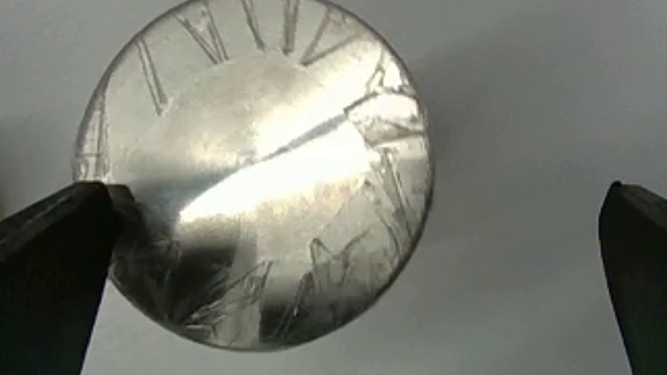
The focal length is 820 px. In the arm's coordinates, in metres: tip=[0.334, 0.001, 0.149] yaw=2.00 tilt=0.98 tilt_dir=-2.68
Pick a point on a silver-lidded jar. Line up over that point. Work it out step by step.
Silver-lidded jar: at (255, 193)
Where the gripper would land: (351, 200)
Gap right in the picture ≈ -0.017 m
Gap up in the picture ≈ 0.001 m
Picture right, in the arm's axes = (cos(yaw), sin(yaw)) = (cos(2.00), sin(2.00)) = (-0.416, 0.909)
Picture up, in the arm's axes = (-sin(yaw), cos(yaw)) = (-0.909, -0.416)
Move = gap right * picture right + gap up * picture up = -0.017 * (-0.416, 0.909) + 0.001 * (-0.909, -0.416) = (0.006, -0.016) m
Target = tip + move = (0.334, 0.001) + (0.006, -0.016) = (0.340, -0.015) m
Length of the move = sqrt(0.006^2 + (-0.016)^2) = 0.017 m
Lined up before the move (within 0.02 m)? 0.017 < 0.02, so yes
